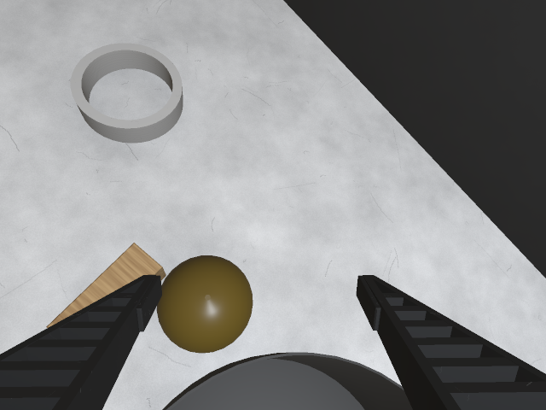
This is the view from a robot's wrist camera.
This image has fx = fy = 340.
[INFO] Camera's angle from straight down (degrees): 24
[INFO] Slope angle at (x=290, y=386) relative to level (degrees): 0
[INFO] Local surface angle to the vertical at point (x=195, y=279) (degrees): 66
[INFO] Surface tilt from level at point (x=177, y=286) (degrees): 38
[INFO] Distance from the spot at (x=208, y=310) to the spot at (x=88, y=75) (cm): 24.1
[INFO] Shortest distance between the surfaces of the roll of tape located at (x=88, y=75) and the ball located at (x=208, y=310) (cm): 12.4
